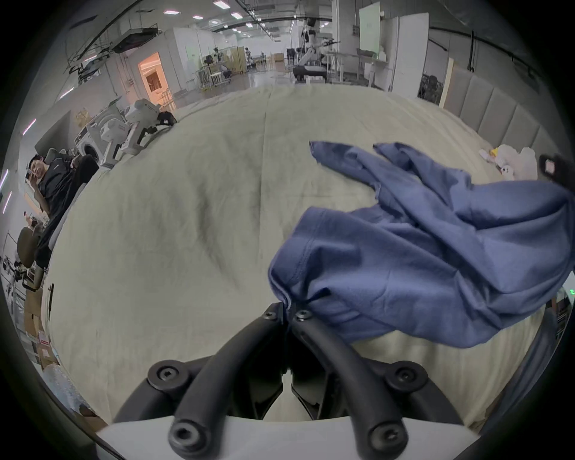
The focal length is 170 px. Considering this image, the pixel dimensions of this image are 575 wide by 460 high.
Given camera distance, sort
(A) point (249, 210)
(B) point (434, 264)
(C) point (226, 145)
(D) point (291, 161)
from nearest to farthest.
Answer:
(B) point (434, 264) < (A) point (249, 210) < (D) point (291, 161) < (C) point (226, 145)

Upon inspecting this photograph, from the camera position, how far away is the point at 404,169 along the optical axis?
0.708 feet

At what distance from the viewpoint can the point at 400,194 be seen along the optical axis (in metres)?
0.162

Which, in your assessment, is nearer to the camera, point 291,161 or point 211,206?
point 211,206

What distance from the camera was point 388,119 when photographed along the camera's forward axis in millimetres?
344

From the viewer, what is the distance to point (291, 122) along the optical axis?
32.5 centimetres

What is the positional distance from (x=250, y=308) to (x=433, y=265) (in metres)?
0.171

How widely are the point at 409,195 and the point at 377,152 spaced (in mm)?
131

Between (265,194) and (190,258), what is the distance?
4.58 inches

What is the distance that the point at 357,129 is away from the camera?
30.0cm

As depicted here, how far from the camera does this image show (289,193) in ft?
0.670

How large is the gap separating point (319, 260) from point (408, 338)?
0.388ft

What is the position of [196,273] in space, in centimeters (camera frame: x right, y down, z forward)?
(-9.5, 4.4, 15.6)

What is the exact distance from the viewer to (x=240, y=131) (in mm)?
317

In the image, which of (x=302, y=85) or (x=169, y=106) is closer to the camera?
(x=302, y=85)

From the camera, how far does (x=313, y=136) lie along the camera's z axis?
281 millimetres

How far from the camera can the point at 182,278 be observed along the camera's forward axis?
15.3 centimetres

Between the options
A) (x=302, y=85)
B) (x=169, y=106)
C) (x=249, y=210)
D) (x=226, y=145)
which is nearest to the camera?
(x=249, y=210)

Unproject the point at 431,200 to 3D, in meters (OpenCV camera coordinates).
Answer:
(0.164, -0.035, 0.148)

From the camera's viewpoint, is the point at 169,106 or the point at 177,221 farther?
the point at 169,106

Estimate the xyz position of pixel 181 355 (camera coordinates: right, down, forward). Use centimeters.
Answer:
(-10.1, 11.9, 11.1)

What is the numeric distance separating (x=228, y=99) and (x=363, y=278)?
0.767m

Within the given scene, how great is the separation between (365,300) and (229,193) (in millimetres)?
197
